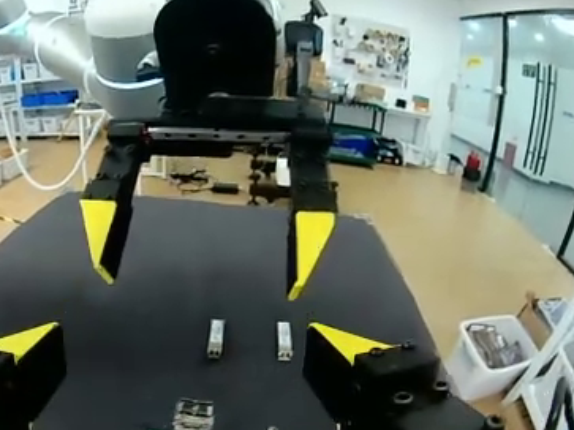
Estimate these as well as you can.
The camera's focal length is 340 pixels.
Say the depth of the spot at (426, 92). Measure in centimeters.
It's 400.2 cm away.

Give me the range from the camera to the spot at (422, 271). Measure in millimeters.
Somewhere near 1975 mm.

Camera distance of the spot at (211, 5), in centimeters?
It's about 14.0 cm away.

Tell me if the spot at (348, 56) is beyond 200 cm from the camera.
Yes

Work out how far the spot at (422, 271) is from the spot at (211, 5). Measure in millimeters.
Close to 2096 mm.

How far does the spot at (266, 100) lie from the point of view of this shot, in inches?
7.8 in.

